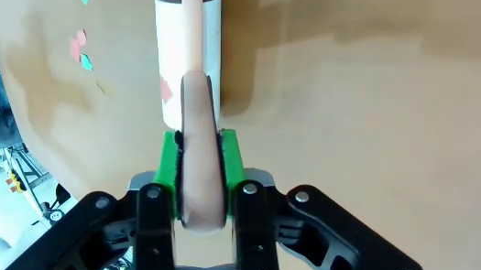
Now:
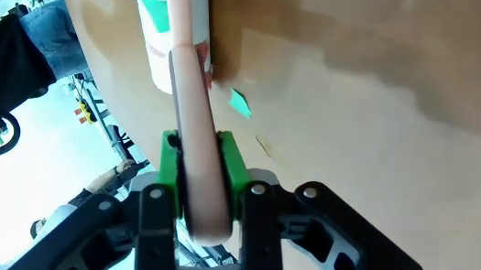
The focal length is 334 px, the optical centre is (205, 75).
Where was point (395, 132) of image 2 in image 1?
[135, 32]
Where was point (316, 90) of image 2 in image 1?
[108, 30]
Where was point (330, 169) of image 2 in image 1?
[126, 80]
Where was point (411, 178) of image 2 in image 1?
[150, 56]
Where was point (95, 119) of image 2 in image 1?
[25, 188]
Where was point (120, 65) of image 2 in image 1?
[32, 87]
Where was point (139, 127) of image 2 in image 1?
[49, 144]
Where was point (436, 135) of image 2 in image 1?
[147, 22]
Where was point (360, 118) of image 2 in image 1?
[124, 34]
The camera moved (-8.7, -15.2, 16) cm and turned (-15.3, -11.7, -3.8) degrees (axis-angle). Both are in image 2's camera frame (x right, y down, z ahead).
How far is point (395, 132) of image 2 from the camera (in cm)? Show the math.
In image 1: (135, 32)
Lens distortion: too large to triangulate
Estimated depth ≈ 13.8 cm
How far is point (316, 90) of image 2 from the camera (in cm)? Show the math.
In image 1: (108, 30)
Lens distortion: small
Without the rotation = (108, 30) rotated by (15.3, 11.7, 3.8) degrees = (181, -68)
Disparity in y = -68 − 90 = -158 px
Pixels from centre = -68 − 75 = -143 px
Depth = (focal length × move down − pixels from centre × move ahead) / disparity = (334 × (-15.2) − (-143) × 16) / (-158) = (-5076.8 − (-2288)) / (-158) = -2788.8 / (-158) = 17.7 cm
